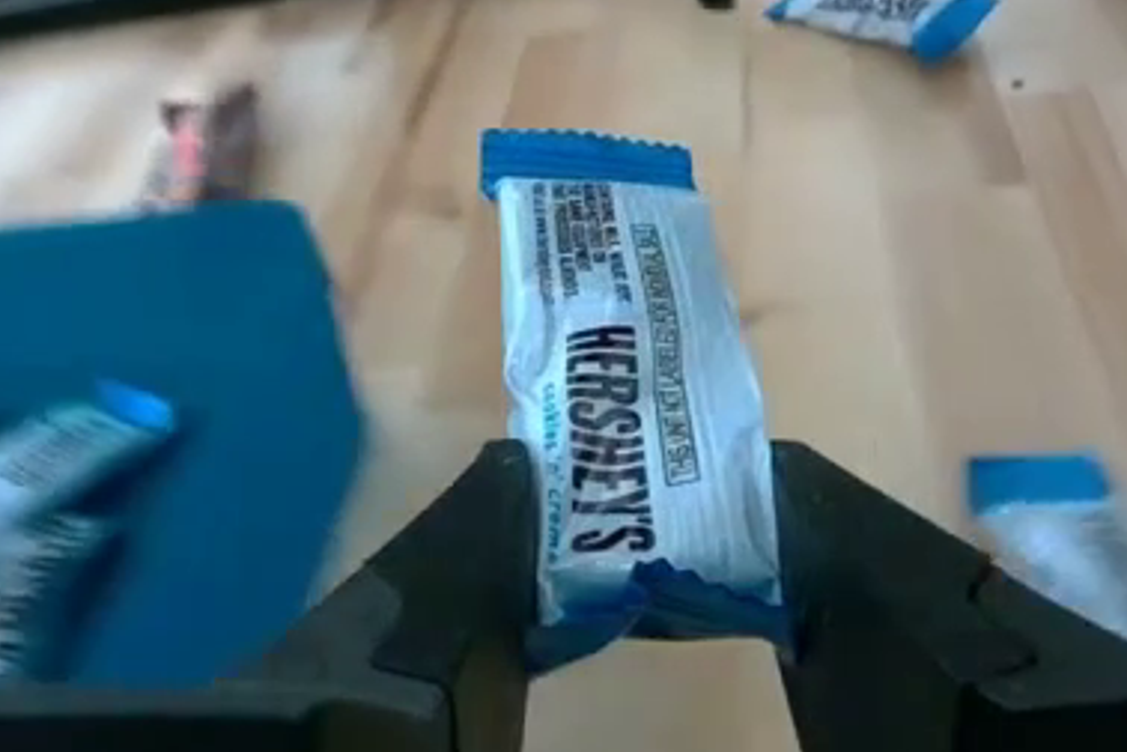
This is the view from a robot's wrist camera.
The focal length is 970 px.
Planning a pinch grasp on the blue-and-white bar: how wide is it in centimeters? Approximately 2.8 cm.
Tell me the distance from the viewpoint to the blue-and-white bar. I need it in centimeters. Looks like 10.9 cm.
